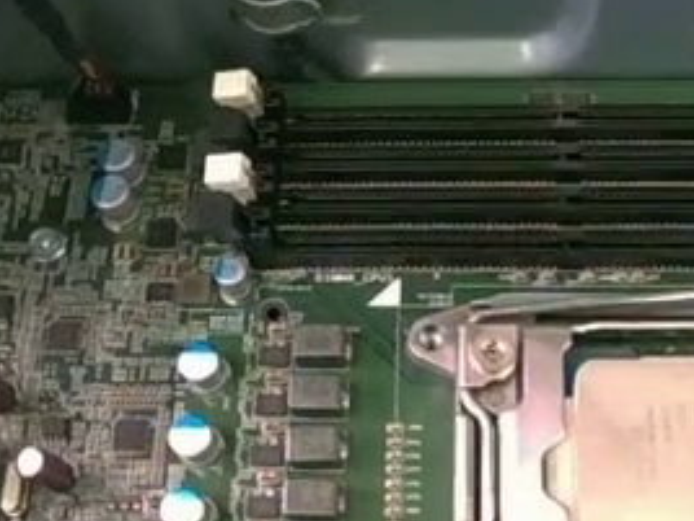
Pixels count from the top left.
Question: Range to pixel x=154, y=263 (cm)? Roughly is fine. Write numbers in words.
Answer: Twenty-two centimetres.

Question: What's the depth to pixel x=112, y=239 (cm)? Roughly is fine. Write numbers in words.
Answer: Twenty-two centimetres.

Question: How far is pixel x=314, y=136 from me, looking through this camera (cm)? Roughly is fine. Write numbers in words.
Answer: Twenty-two centimetres.

Question: Determine the distance from pixel x=112, y=239 to pixel x=314, y=136. Answer in cm. Roughly is fine. Write numbers in words.
Answer: Five centimetres.

